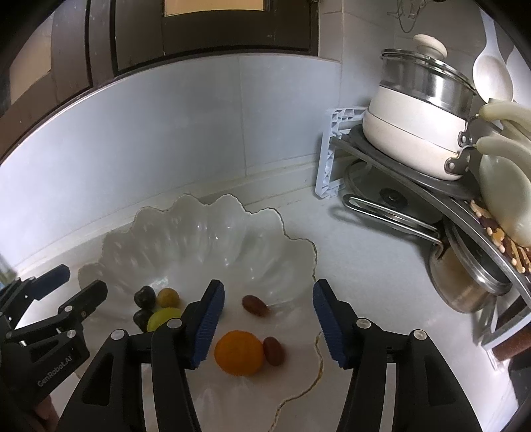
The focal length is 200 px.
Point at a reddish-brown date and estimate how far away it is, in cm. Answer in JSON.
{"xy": [254, 305], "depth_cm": 20.8}
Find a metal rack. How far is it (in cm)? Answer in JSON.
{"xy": [417, 191], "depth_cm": 18.5}
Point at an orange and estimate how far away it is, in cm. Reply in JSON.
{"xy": [239, 352], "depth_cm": 15.0}
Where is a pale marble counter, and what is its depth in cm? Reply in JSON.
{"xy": [365, 275], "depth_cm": 25.0}
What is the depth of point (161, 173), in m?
0.264
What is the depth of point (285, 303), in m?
0.203
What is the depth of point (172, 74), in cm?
18.0
